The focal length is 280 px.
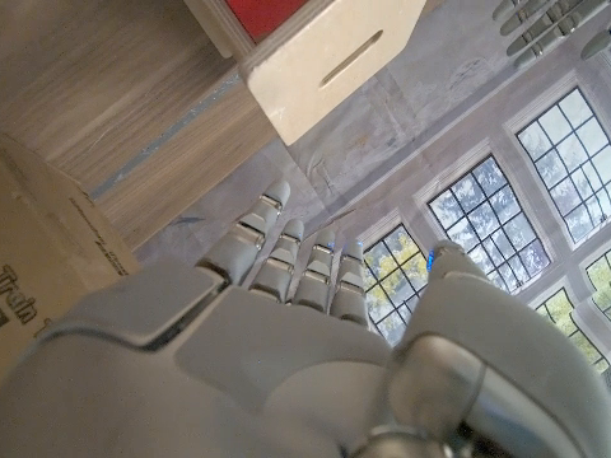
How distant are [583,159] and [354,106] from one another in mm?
510

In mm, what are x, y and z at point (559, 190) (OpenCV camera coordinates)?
(556, -78, 577)

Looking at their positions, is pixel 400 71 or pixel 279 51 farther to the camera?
pixel 400 71

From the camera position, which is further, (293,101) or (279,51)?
(293,101)

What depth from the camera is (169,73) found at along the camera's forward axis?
27.8 centimetres

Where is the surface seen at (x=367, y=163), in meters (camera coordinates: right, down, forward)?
(0.134, -0.128, 0.596)

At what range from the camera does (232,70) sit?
0.33 metres

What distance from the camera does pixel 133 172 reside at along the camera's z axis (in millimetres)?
371

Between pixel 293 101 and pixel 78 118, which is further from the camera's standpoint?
pixel 78 118

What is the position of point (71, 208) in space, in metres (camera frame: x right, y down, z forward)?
(-0.182, -0.015, 0.238)

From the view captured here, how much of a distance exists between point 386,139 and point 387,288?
295 mm

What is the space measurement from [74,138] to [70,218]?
0.09 meters

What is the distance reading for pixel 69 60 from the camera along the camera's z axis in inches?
8.29

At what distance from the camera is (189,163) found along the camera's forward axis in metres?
0.45

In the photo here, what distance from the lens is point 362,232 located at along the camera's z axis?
0.59m

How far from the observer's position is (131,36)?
225mm

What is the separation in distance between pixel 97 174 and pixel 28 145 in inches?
3.39

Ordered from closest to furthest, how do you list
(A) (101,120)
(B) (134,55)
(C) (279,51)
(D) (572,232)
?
(C) (279,51) → (B) (134,55) → (A) (101,120) → (D) (572,232)

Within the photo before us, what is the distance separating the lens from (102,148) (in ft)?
0.99

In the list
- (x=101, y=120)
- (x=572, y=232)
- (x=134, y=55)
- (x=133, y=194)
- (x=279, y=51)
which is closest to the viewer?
(x=279, y=51)

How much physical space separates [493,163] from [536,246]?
7.83 inches

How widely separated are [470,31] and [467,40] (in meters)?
0.02

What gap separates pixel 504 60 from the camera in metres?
0.58
